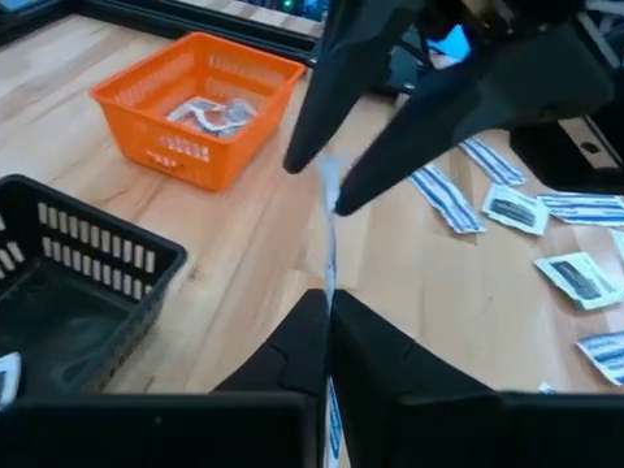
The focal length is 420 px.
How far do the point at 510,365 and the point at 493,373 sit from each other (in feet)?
0.049

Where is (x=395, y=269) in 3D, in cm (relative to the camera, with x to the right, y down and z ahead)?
(6.0, 2.6, 30.6)

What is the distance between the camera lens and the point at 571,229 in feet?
1.262

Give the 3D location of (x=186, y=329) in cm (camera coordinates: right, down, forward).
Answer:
(-7.3, 5.5, 23.9)

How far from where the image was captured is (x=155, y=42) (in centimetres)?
50.4

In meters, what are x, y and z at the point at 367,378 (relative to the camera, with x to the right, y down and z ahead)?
(0.009, 0.024, 0.070)

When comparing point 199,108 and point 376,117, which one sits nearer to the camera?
point 199,108

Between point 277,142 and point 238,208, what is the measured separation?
0.340 feet

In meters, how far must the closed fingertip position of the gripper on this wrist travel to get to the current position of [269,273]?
0.175

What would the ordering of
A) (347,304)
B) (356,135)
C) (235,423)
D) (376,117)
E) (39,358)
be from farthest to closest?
(376,117), (356,135), (39,358), (347,304), (235,423)

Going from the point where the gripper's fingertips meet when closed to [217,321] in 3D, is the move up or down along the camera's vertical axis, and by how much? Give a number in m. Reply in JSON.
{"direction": "down", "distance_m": 0.032}

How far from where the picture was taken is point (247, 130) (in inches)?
11.74

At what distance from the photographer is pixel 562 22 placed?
0.126 meters

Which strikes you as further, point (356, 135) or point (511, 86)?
point (356, 135)

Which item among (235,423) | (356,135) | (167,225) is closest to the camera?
(235,423)

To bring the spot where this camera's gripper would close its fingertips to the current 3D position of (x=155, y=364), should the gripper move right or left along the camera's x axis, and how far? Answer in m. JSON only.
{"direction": "left", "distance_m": 0.088}

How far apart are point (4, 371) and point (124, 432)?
0.212m

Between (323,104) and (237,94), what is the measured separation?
0.306m

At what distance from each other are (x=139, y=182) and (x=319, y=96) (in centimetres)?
22.8

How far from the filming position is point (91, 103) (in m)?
0.385

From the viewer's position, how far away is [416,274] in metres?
0.307

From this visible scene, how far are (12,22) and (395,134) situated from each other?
0.507 m

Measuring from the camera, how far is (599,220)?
40.3 centimetres

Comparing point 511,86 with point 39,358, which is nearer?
point 511,86

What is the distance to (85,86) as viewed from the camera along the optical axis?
0.405 m

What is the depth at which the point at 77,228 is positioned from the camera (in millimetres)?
223

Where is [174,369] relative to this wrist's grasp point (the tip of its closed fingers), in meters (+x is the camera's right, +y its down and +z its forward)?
(-0.078, 0.053, 0.111)
